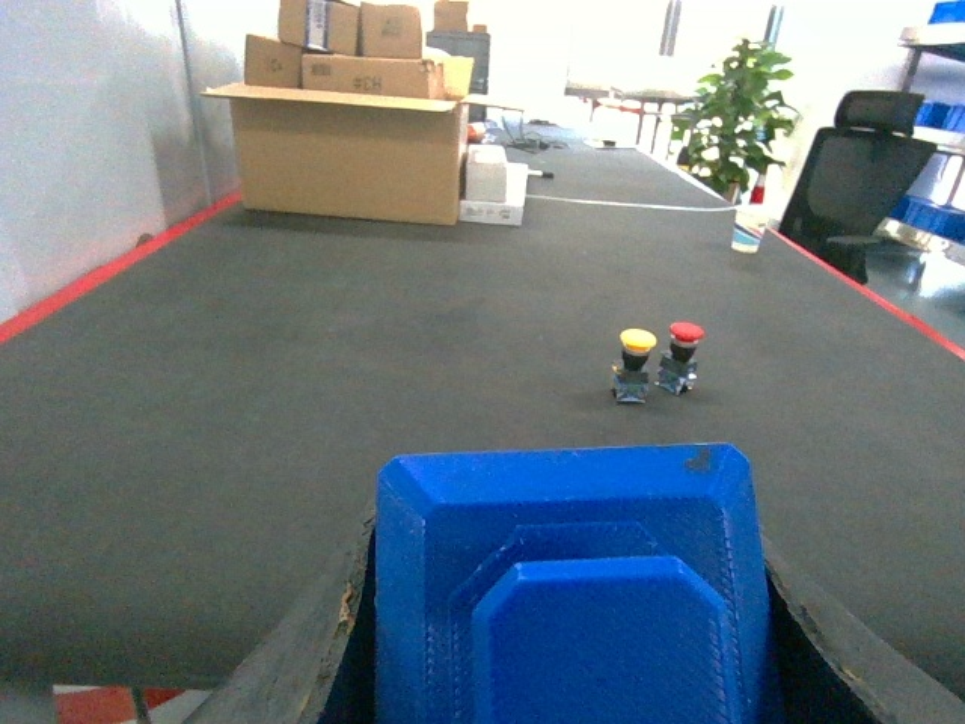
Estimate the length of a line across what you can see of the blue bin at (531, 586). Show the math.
Physical span ~ 4.6 cm
Edges: (377, 588), (766, 584)
Span in pixels = sqrt((766 - 377)**2 + (588 - 584)**2) = 389 px
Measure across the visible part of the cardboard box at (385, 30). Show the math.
Physical span ~ 12.0 cm
Edges: (361, 30), (421, 30)
Span in pixels = 421 - 361 = 60 px
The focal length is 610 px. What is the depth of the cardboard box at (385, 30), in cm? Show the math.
Distance from the camera = focal length * physical span / span in pixels = 610 * 12.0 / 60 = 122.0 cm
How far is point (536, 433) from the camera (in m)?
0.630
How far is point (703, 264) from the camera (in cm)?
120.3
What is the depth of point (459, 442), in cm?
60.9
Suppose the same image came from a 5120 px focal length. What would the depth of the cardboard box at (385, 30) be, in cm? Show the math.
Distance from the camera = focal length * physical span / span in pixels = 5120 * 12.0 / 60 = 1024.0 cm
